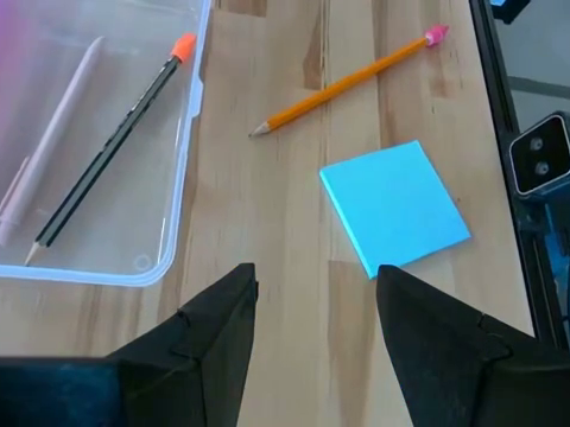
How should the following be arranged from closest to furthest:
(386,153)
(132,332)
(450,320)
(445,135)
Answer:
(450,320)
(132,332)
(386,153)
(445,135)

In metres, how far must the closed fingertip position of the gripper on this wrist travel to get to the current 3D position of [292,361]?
0.11

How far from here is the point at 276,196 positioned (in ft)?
0.78

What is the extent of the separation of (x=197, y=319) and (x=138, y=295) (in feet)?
0.48

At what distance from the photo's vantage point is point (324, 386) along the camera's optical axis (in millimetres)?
200

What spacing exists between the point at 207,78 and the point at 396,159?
13.9 cm

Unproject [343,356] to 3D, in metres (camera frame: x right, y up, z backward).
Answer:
(0.032, -0.078, -0.207)

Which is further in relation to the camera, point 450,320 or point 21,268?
point 21,268

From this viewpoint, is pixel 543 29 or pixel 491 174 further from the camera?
pixel 543 29

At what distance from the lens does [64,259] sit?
199 millimetres

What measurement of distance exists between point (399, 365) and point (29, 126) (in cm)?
23.9

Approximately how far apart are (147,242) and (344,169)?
0.13 m

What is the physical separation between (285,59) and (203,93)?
0.07 metres

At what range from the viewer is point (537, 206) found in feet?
0.85

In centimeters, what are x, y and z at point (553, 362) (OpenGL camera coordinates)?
(4.1, -2.2, -5.7)

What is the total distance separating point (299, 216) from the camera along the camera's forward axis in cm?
23.5

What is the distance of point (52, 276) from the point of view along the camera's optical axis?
0.18 metres

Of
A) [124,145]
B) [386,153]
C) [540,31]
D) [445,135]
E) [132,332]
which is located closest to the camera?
[132,332]

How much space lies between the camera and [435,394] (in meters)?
0.07

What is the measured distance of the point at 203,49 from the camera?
10.58 inches

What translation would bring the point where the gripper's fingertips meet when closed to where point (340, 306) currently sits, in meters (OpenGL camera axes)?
(0.020, -0.033, -0.109)

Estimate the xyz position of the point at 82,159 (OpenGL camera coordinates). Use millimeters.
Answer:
(-117, 31, -223)

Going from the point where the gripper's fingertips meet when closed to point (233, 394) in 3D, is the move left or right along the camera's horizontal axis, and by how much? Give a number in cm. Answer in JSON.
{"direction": "left", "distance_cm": 2.2}

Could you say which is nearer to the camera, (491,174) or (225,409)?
(225,409)

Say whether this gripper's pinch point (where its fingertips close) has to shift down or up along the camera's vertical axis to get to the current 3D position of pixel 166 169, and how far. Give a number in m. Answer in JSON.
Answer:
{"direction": "up", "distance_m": 0.047}

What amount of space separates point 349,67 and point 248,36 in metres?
0.08

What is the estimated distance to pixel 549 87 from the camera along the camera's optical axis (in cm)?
150.6
